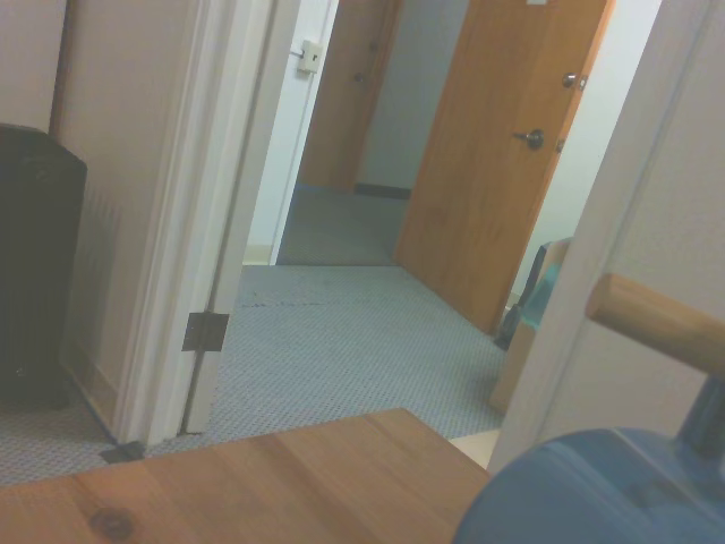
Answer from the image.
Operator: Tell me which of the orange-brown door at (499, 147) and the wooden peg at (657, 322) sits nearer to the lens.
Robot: the wooden peg
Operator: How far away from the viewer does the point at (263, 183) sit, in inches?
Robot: about 124.9 inches
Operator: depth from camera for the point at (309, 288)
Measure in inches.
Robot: about 127.5 inches
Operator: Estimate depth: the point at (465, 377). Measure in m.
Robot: about 2.723 metres
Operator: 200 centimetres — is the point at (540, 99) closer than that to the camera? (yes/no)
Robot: no
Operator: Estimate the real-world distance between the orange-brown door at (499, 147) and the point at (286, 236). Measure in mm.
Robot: about 1294 millimetres
